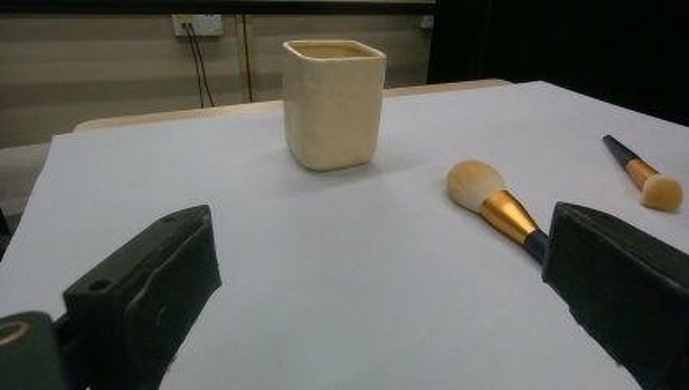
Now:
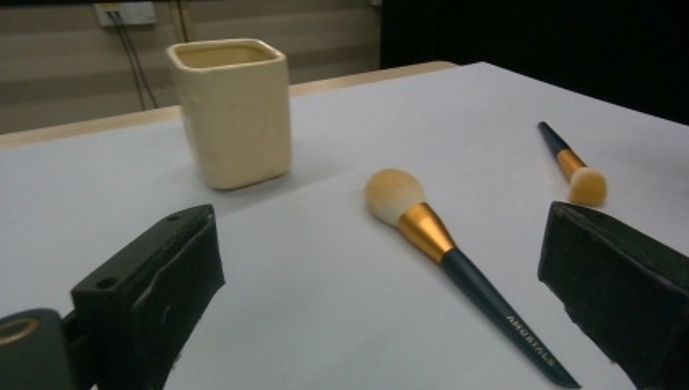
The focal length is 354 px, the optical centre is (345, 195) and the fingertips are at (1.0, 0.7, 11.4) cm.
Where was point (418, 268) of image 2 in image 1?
[500, 248]
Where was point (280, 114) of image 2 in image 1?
[375, 106]
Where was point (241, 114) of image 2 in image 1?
[344, 102]
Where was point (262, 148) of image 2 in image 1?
[355, 136]
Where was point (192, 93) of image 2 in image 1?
[308, 80]
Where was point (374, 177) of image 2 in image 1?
[456, 167]
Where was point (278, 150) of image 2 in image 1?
[368, 139]
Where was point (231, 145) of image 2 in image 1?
[331, 129]
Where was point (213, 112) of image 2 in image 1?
[323, 98]
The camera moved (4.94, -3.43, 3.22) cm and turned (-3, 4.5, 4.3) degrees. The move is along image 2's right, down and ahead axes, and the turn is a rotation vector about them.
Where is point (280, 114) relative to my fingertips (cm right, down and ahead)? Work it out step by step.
Same point in image 1: (375, 106)
Lens distortion: small
Corrected for the turn = (375, 106) rotated by (3, -4.5, -4.3) degrees = (340, 85)
Parallax in x = 340 - 280 = 60 px
Pixels from centre = 340 - 345 = -5 px
Depth = (focal length * move right - pixels from centre * move ahead) / parallax = (354 * 4.94 - (-5) * 3.22) / 60 = (1748.76 - (-16.1)) / 60 = 1764.86 / 60 = 29.4 cm
Right of the camera = (x - centre x) * depth / focal length = (280 - 345) * 29.4 / 354 = -5.4 cm
Down from the camera = (y - centre y) * depth / focal length = (114 - 195) * 29.4 / 354 = -6.7 cm
Offset = (right, down, depth) - fingertips = (-5.4, -6.7, 29.4) - (1.0, 0.7, 11.4) = (-6.4, -7.4, 18.0) cm
Between the fingers? no
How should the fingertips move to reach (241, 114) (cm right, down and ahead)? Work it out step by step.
Same point in image 1: (344, 102)
Lens distortion: small
Corrected for the turn = (344, 102) rotated by (3, -4.5, -4.3) degrees = (308, 83)
Parallax in x = 308 - 241 = 67 px
Pixels from centre = 308 - 345 = -37 px
Depth = (focal length * move right - pixels from centre * move ahead) / parallax = (354 * 4.94 - (-37) * 3.22) / 67 = (1748.76 - (-119.14)) / 67 = 1867.9 / 67 = 27.9 cm
Right of the camera = (x - centre x) * depth / focal length = (241 - 345) * 27.9 / 354 = -8.2 cm
Down from the camera = (y - centre y) * depth / focal length = (114 - 195) * 27.9 / 354 = -6.4 cm
Offset = (right, down, depth) - fingertips = (-8.2, -6.4, 27.9) - (1.0, 0.7, 11.4) = (-9.2, -7.1, 16.5) cm
Between the fingers? no
